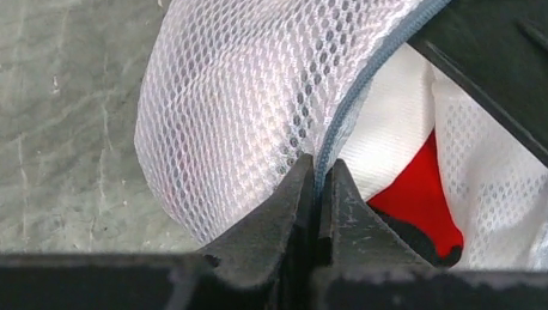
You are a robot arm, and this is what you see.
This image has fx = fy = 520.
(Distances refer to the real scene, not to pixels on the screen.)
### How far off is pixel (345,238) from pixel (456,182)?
approx. 14.2 centimetres

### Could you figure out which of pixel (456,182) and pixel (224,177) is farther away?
pixel (456,182)

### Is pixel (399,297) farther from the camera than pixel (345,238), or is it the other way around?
pixel (345,238)

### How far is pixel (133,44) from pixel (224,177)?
approx. 10.9 centimetres

